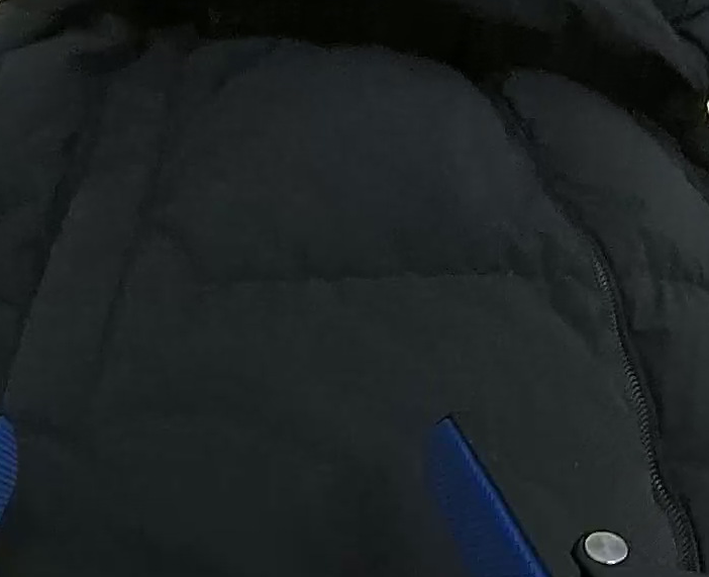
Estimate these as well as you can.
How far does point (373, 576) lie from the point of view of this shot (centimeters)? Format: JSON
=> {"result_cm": 15.4}
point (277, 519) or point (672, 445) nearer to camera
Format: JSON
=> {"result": "point (277, 519)"}
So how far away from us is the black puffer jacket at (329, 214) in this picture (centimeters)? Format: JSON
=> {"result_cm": 21.9}
